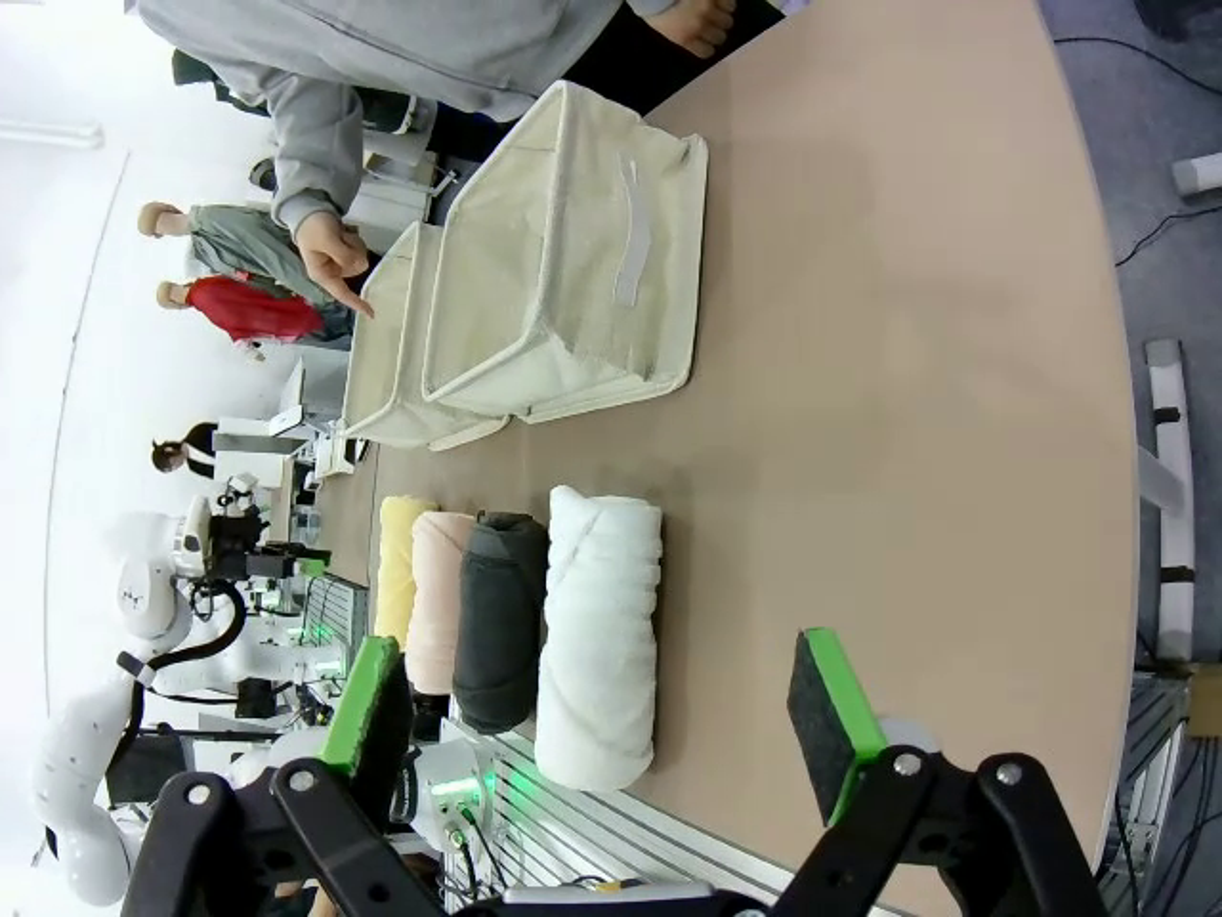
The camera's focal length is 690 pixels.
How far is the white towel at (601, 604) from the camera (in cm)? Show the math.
True size: about 20.9 cm
Endpoints: (591, 790), (607, 496)
Apparent size = sqrt((607 - 591)^2 + (790 - 496)^2) = 294 px
Distance from the camera = focal length * true size / apparent size = 690 * 20.9 / 294 = 49.1 cm
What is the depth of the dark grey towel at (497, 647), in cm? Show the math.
True size: about 21.0 cm
Endpoints: (492, 733), (507, 514)
Apparent size = sqrt((507 - 492)^2 + (733 - 514)^2) = 220 px
Distance from the camera = focal length * true size / apparent size = 690 * 21.0 / 220 = 65.9 cm
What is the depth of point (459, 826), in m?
1.005
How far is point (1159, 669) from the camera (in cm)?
79.5
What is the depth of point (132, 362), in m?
3.982
